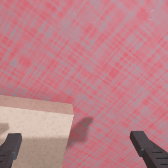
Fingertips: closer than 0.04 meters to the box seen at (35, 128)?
No.
